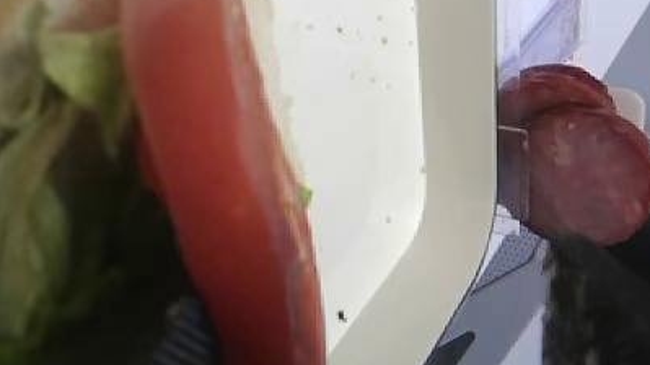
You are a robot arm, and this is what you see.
**Question:** Up or down in my own frame, to aim at the tomato slice seen at (227, 181)?
**Answer:** up

**Question:** Side of the tomato slice seen at (227, 181) with respect to the end effector: left or right?
**Answer:** left

